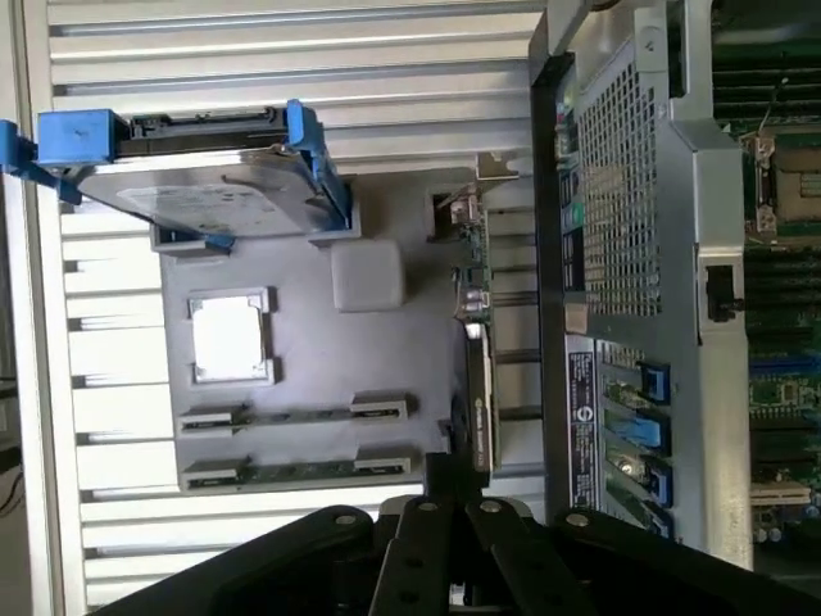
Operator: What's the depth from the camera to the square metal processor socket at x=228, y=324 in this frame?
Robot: 12.8 in
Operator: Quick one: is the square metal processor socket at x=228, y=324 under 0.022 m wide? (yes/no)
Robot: No
